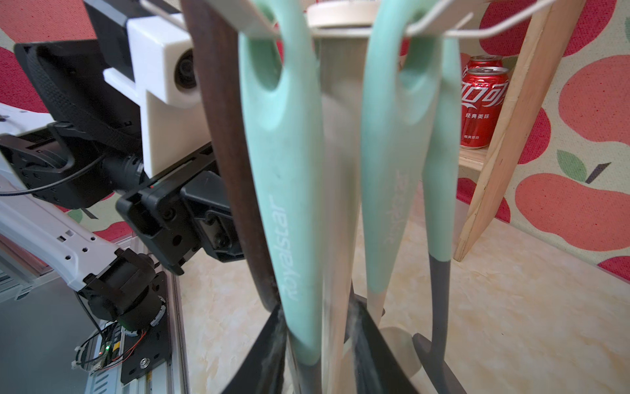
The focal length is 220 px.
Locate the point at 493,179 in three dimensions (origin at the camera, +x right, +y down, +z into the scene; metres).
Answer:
(0.302, -0.017, 0.375)

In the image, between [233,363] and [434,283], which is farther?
[233,363]

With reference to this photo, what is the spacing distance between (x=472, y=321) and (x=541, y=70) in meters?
0.38

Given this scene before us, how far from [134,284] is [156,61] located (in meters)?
0.41

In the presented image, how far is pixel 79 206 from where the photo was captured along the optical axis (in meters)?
0.19

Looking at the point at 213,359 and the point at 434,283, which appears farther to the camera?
the point at 213,359

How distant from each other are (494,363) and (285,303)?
422mm

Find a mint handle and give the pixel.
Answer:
(292,205)

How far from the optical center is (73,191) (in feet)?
0.58

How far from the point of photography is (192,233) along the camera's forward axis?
14.3cm

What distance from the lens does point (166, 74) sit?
0.297 feet

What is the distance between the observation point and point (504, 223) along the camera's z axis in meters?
0.53

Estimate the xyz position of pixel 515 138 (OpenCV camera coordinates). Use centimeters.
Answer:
(32.6, -7.9, 36.2)

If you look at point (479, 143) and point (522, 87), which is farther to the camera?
point (479, 143)

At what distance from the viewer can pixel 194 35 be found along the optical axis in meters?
0.05

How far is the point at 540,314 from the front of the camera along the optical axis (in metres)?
0.37

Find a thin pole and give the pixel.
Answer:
(337, 170)

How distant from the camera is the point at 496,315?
0.38 metres

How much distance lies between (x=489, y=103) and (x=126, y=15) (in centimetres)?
42.5
